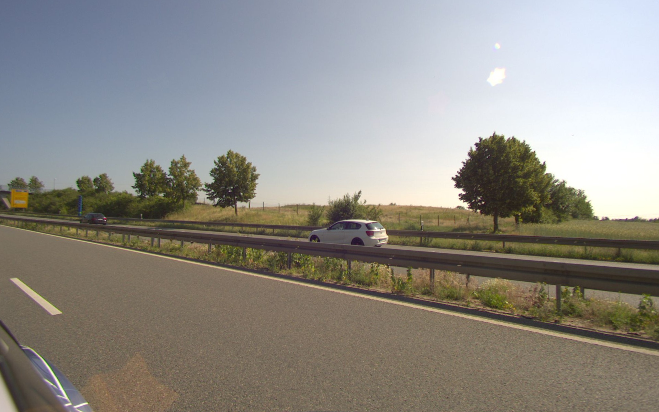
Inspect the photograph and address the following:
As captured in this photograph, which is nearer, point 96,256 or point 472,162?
point 96,256

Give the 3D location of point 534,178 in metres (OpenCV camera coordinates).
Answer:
(15.80, -1.91, 25.77)

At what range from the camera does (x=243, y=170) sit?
36.9 metres

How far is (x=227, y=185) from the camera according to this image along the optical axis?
1421 inches

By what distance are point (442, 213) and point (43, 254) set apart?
67.8 metres

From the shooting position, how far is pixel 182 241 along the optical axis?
13.0 metres

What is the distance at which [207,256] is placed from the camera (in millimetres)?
11514

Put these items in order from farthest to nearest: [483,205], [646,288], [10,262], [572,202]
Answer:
[572,202] > [483,205] > [10,262] > [646,288]

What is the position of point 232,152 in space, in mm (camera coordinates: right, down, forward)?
(-10278, -5613, 38162)

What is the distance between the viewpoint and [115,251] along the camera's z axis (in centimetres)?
1292

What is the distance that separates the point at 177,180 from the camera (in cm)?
4657

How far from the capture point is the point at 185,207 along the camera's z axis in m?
49.1

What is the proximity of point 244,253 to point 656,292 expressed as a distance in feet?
29.7

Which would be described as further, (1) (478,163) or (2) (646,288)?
(1) (478,163)

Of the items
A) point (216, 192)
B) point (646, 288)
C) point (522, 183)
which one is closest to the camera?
point (646, 288)

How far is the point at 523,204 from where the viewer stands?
2455 centimetres

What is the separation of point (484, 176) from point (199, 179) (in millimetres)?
39477

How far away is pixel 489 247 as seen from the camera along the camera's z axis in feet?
52.0

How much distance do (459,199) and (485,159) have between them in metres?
3.61

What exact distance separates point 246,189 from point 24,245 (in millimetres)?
22793

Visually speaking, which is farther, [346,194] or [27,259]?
[346,194]

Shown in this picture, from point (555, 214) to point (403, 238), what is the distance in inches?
1821

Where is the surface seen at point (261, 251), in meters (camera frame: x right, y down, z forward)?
(-1.81, 1.29, 9.82)
